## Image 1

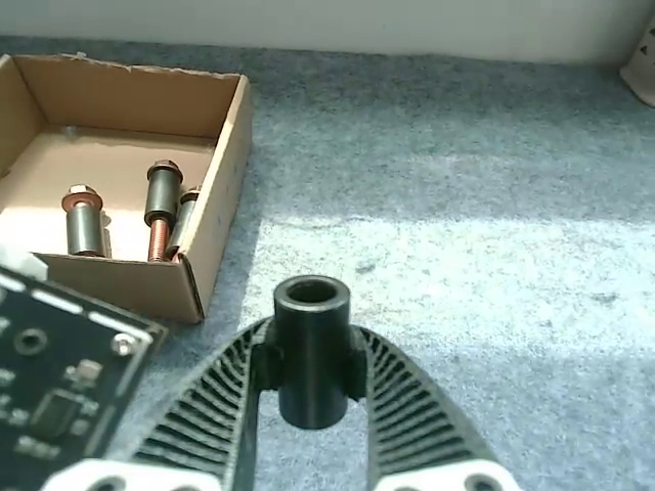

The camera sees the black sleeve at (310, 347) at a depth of 0.102 meters.
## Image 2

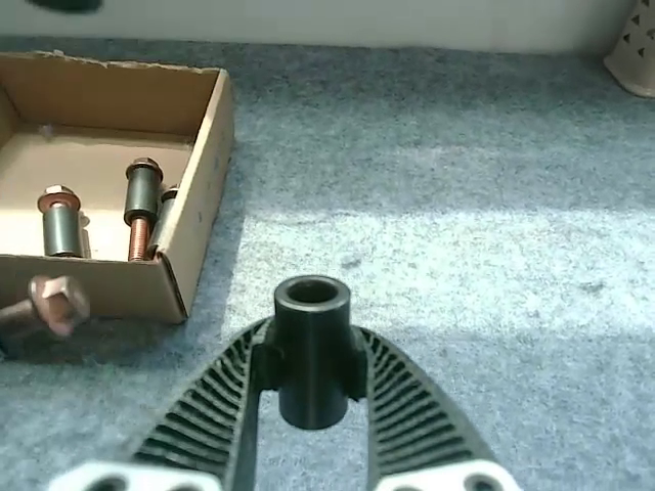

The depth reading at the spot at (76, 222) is 0.250 meters.
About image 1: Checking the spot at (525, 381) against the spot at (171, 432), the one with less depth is the spot at (171, 432).
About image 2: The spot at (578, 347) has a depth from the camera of 0.238 meters.
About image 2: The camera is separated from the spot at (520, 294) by 0.257 meters.
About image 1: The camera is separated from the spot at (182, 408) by 0.085 meters.
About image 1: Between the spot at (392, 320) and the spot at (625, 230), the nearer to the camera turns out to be the spot at (392, 320).
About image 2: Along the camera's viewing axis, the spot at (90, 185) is 0.284 meters out.
